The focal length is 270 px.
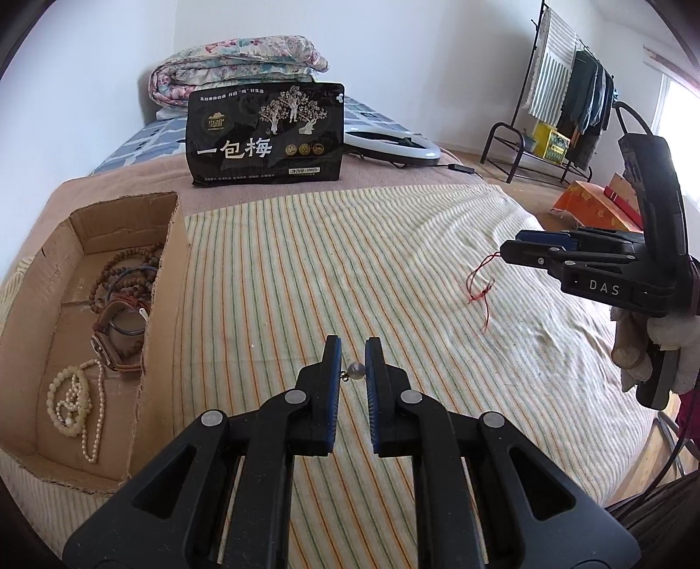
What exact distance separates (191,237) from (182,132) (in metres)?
0.606

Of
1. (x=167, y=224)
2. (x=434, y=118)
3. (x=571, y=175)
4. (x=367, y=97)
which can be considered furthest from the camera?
(x=571, y=175)

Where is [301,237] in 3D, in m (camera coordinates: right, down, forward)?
(-0.052, -0.042, 0.284)

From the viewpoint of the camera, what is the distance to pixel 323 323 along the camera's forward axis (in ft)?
0.691

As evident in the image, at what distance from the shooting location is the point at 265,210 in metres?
0.311

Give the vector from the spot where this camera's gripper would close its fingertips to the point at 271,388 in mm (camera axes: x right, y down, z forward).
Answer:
(-53, 41, 35)

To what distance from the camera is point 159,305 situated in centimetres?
14.0

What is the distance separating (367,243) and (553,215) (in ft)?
5.693

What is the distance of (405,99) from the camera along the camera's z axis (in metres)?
1.513

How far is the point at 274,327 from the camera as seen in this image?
0.657ft

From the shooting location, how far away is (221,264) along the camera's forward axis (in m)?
0.240

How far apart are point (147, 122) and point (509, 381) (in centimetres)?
131.2

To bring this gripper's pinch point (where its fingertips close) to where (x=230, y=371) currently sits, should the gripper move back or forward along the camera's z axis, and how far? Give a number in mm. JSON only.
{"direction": "forward", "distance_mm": 38}

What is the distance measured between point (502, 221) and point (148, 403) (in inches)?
18.64

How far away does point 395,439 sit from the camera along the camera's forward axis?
0.217ft

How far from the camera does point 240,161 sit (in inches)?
13.47

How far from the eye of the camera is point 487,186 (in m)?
0.483

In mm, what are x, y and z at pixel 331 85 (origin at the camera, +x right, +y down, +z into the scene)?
(-27, -277, 321)

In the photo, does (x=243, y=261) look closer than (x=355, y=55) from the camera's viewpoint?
Yes

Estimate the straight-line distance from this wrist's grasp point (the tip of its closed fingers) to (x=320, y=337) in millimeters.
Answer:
75

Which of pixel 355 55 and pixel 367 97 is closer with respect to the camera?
pixel 355 55

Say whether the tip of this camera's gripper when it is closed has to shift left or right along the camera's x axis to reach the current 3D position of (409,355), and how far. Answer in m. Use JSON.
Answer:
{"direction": "right", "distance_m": 0.046}

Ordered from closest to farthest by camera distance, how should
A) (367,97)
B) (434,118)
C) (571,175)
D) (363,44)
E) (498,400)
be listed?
(498,400)
(363,44)
(367,97)
(434,118)
(571,175)

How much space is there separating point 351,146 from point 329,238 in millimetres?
271

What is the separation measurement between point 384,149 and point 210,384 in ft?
1.487

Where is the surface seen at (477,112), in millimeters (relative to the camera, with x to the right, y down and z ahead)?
(1011, -1296, 1674)

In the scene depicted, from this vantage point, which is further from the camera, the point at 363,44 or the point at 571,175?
the point at 571,175
